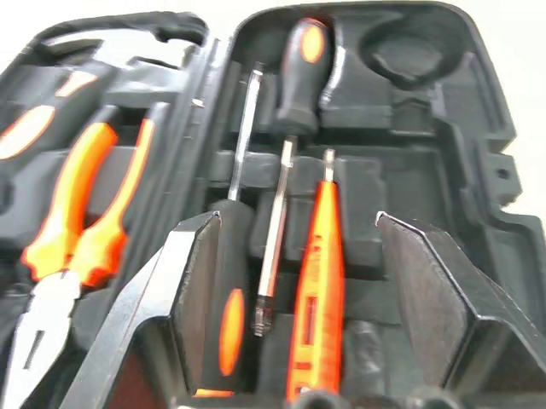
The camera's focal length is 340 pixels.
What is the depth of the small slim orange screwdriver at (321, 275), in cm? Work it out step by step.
Actual span ≈ 1.7 cm
Opposite edges: (300, 275), (344, 277)
Span in pixels = sqrt((344 - 300)^2 + (277 - 275)^2) = 44 px
Distance = focal length * actual span / span in pixels = 340 * 1.7 / 44 = 13.1 cm
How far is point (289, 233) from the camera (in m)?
0.14
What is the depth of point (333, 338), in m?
0.12
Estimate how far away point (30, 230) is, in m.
0.15
